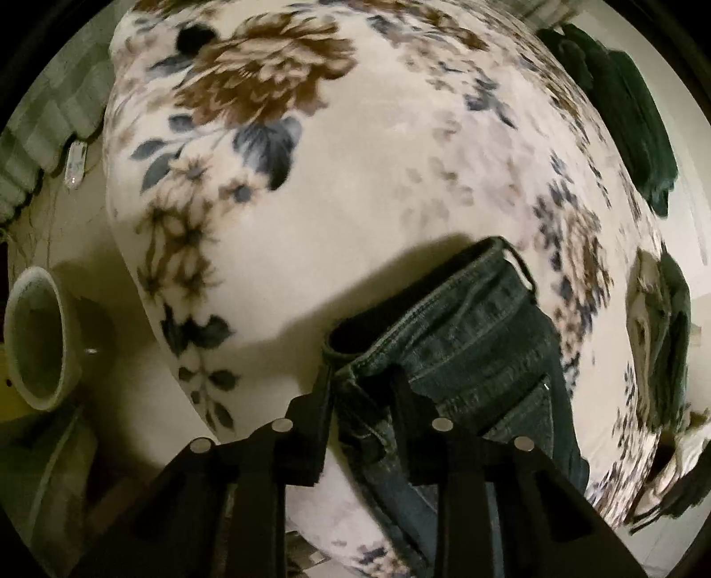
Q1. i need the depth for point (401,153)
[A] 6.4 inches
[B] 4.1 inches
A1. [A] 6.4 inches

Q2. distance camera point (565,200)
[A] 8.8 inches
[B] 15.9 inches
A2. [A] 8.8 inches

Q3. What depth does the camera see point (341,132) at?
[A] 3.6 inches
[B] 2.0 inches
[C] 6.2 inches
A3. [C] 6.2 inches

Q4. In this picture, how far from the camera is point (197,248)?
[A] 9.4 inches
[B] 5.3 inches
A4. [B] 5.3 inches

